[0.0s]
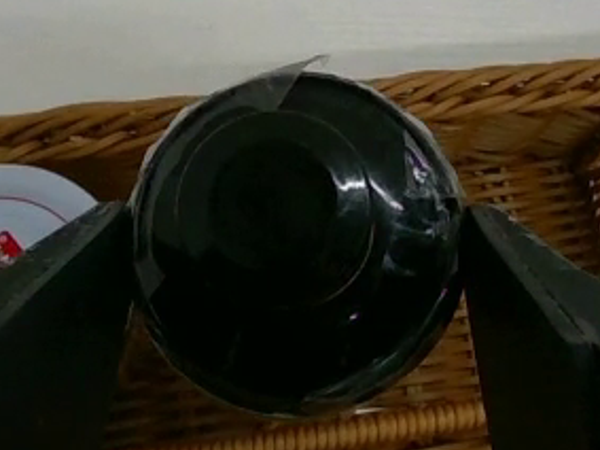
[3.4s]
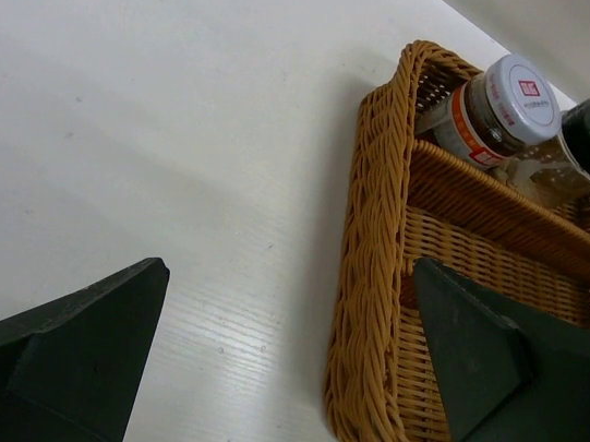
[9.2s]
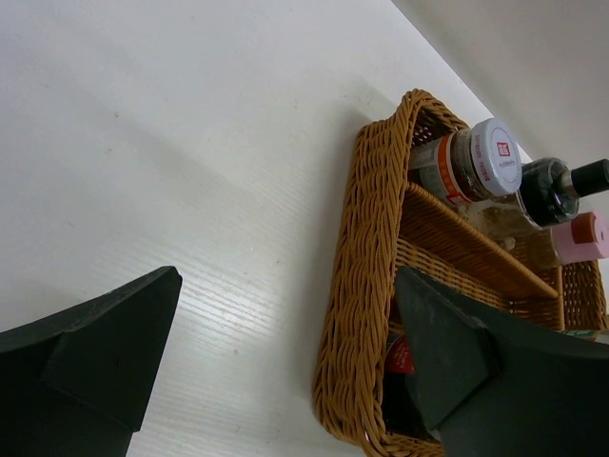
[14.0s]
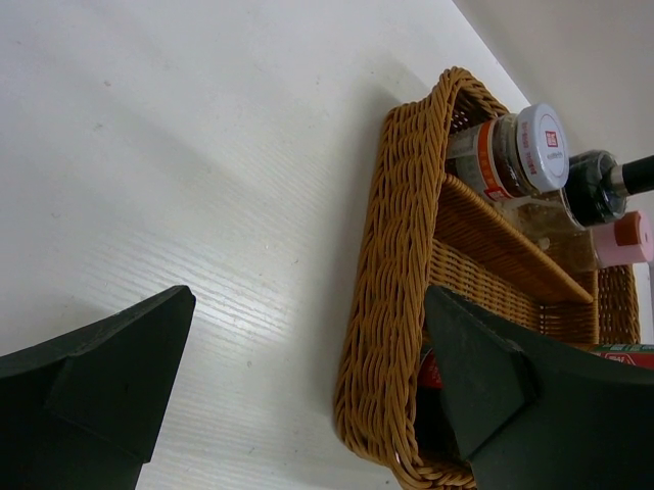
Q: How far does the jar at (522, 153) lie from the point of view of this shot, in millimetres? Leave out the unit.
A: 263
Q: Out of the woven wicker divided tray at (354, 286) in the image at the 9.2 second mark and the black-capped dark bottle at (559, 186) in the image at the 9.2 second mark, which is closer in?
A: woven wicker divided tray
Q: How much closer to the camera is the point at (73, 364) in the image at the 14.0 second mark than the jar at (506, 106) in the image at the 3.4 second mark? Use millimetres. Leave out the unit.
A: 176
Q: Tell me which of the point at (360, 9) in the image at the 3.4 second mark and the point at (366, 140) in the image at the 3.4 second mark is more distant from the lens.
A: point at (360, 9) in the image at the 3.4 second mark
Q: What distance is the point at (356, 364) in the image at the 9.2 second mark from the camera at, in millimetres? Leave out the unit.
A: 232
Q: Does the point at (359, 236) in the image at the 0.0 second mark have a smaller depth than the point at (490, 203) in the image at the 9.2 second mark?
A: yes
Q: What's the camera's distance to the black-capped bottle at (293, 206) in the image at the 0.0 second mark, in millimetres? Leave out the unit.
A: 131
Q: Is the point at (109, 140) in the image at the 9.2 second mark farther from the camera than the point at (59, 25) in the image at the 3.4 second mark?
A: no
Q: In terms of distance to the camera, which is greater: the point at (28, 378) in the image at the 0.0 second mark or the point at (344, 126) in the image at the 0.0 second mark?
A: point at (344, 126) in the image at the 0.0 second mark
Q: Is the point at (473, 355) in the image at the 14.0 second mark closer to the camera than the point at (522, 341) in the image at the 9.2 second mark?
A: no
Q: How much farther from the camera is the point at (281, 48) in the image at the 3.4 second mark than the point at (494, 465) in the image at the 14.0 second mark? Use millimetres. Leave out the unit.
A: 241
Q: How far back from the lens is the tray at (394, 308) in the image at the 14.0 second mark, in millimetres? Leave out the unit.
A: 235
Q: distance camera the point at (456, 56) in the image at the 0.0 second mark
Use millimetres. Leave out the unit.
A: 338
